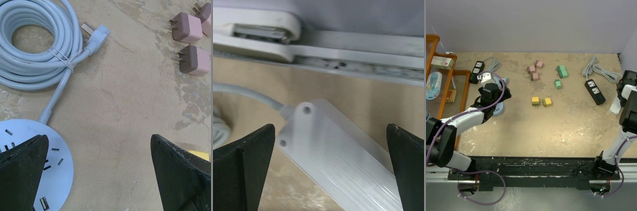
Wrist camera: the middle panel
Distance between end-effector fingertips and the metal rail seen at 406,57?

That's about 85 mm.

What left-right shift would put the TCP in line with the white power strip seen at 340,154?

Around 8 mm to the right.

